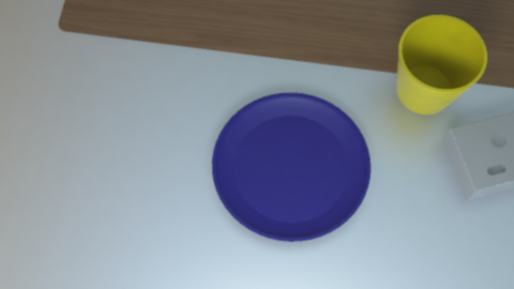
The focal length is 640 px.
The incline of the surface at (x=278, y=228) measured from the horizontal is 24°.
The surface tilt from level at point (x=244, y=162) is 0°.
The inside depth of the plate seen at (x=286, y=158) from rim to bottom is 1.1 centimetres.
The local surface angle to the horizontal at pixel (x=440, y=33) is 80°.
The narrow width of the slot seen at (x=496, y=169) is 0.9 centimetres.
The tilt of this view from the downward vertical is 22°.
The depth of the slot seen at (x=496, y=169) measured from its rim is 0.7 centimetres.
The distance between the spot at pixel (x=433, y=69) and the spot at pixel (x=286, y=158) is 19.9 centimetres.
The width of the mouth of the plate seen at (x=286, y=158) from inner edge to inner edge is 16.0 centimetres.
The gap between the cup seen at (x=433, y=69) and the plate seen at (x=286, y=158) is 6.0 centimetres.
